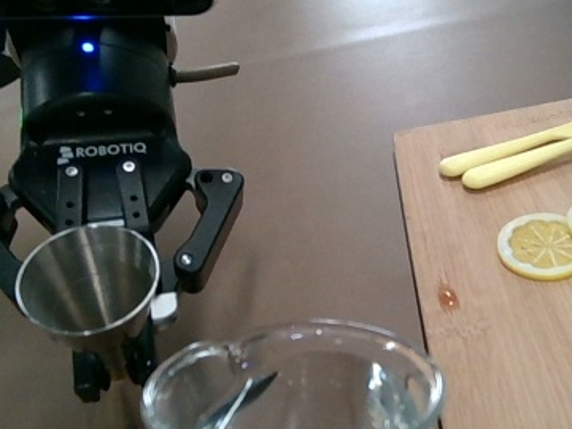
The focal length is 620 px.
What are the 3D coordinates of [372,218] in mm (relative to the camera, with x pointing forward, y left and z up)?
(461, -66, -3)

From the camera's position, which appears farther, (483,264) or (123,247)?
(483,264)

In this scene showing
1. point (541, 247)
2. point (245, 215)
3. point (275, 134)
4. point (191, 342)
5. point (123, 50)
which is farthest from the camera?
point (275, 134)

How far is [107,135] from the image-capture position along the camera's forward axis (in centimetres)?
29.5

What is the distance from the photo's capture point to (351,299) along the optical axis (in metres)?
0.396

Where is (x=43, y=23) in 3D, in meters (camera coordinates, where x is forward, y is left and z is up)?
(0.280, 0.104, 0.083)

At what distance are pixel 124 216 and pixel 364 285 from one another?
18.2cm

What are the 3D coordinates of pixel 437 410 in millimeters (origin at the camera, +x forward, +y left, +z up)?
(137, -35, -45)

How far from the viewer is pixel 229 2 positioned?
1.081 m

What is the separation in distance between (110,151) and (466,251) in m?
0.216

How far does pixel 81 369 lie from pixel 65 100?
0.115m

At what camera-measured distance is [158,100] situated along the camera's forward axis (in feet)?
0.965

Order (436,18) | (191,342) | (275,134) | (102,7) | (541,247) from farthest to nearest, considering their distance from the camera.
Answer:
(436,18), (275,134), (191,342), (541,247), (102,7)

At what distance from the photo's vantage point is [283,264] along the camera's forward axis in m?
0.446

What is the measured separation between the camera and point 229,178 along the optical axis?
0.312m

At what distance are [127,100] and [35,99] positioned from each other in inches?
1.52

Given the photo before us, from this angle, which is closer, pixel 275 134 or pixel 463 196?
pixel 463 196

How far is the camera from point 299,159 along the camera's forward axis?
56.5cm

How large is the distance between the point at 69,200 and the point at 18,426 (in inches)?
7.28

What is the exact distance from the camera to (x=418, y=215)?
16.55 inches

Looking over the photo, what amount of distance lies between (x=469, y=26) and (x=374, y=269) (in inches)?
17.34

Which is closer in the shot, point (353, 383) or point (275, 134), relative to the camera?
point (353, 383)

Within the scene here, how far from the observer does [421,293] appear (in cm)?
35.8
